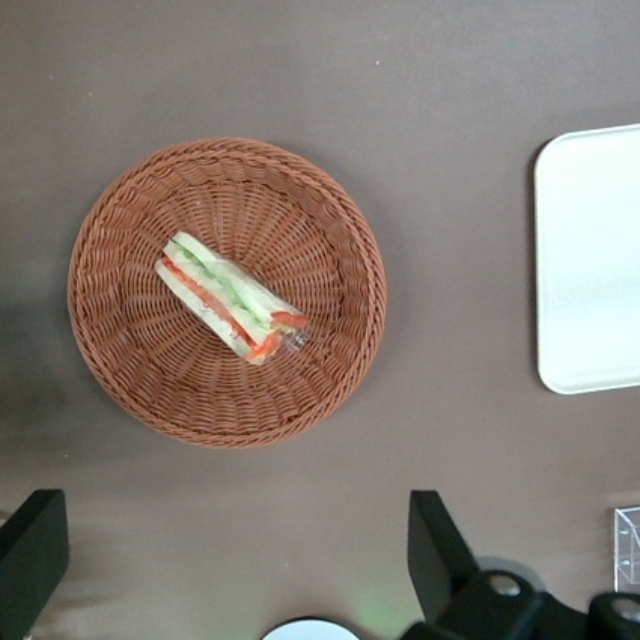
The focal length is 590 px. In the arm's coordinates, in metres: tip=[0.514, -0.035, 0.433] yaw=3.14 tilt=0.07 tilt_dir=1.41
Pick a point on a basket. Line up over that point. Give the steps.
Basket: at (146, 368)
Where the gripper would land: (275, 266)
Error right in the picture ≈ -0.131 m
Error up in the picture ≈ -0.103 m
Picture right, in the arm's axes = (cos(yaw), sin(yaw)) = (cos(3.14), sin(3.14)) = (-1.000, 0.002)
Picture up, in the arm's axes = (-sin(yaw), cos(yaw)) = (-0.002, -1.000)
Move = error right × picture right + error up × picture up = -0.131 × (-1.000, 0.002) + (-0.103) × (-0.002, -1.000) = (0.131, 0.103) m
Target = tip + move = (0.514, -0.035) + (0.131, 0.103) = (0.645, 0.068) m
Distance to move = √(0.131² + 0.103²) = 0.167 m
Already lined up (within 0.02 m)? 0.167 ≥ 0.02, so no
